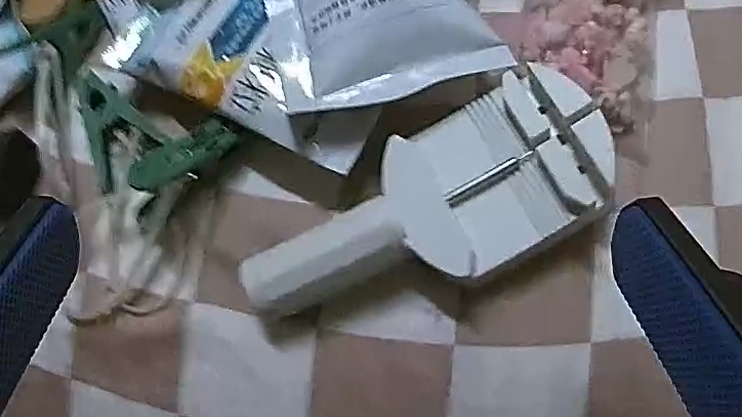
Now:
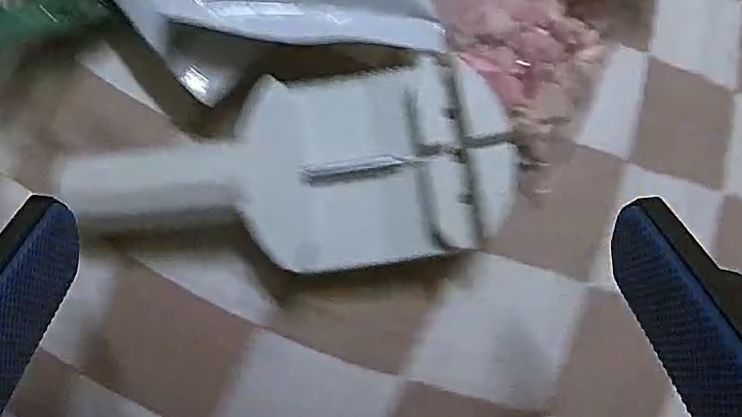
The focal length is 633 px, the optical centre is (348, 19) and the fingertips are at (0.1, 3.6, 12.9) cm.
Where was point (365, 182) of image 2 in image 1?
[495, 187]
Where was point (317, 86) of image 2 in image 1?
[430, 129]
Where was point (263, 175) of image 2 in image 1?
[412, 213]
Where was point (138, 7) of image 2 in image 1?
[263, 120]
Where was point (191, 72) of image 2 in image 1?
[324, 154]
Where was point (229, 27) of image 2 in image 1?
[343, 105]
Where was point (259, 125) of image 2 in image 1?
[394, 176]
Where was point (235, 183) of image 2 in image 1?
[392, 224]
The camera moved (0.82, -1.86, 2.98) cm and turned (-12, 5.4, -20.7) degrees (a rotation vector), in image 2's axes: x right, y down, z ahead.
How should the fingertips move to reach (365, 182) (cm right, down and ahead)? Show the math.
Same point in image 1: (495, 187)
Lens distortion: small
Corrected for the turn = (495, 187) rotated by (12, -5.4, 20.7) degrees = (388, 80)
Parallax in y = 80 − 182 = -102 px
Pixels from centre = 80 − 19 = 61 px
Depth = (focal length × move down − pixels from centre × move ahead) ÷ parallax = (633 × (-1.86) − 61 × 2.98) ÷ (-102) = (-1177.38 − 181.78) ÷ (-102) = -1359.16 ÷ (-102) = 13.3 cm
Right of the camera = (x − centre x) × depth ÷ focal length = (365 − 348) × 13.3 ÷ 633 = 0.4 cm
Down from the camera = (y − centre y) × depth ÷ focal length = (182 − 19) × 13.3 ÷ 633 = 3.4 cm
From the fingertips = (right, down, depth) − fingertips = (0.4, 3.4, 13.3) − (0.1, 3.6, 12.9) = (0.3, -0.2, 0.4) cm
Is that point where the fingertips would close? yes
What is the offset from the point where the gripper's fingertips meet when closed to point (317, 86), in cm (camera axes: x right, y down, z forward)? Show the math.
Same point in image 1: (430, 129)
Lens distortion: small
Corrected for the turn = (430, 129) rotated by (12, -5.4, 20.7) degrees = (350, 9)
Parallax in y = 9 − 86 = -77 px
Pixels from centre = 9 − 19 = -10 px
Depth = (focal length × move down − pixels from centre × move ahead) ÷ parallax = (633 × (-1.86) − (-10) × 2.98) ÷ (-77) = (-1177.38 − (-29.8)) ÷ (-77) = -1147.58 ÷ (-77) = 14.9 cm
Right of the camera = (x − centre x) × depth ÷ focal length = (317 − 348) × 14.9 ÷ 633 = -0.7 cm
Down from the camera = (y − centre y) × depth ÷ focal length = (86 − 19) × 14.9 ÷ 633 = 1.6 cm
From the fingertips = (right, down, depth) − fingertips = (-0.7, 1.6, 14.9) − (0.1, 3.6, 12.9) = (-0.8, -2.0, 2.0) cm
Is that point where the fingertips would close? no
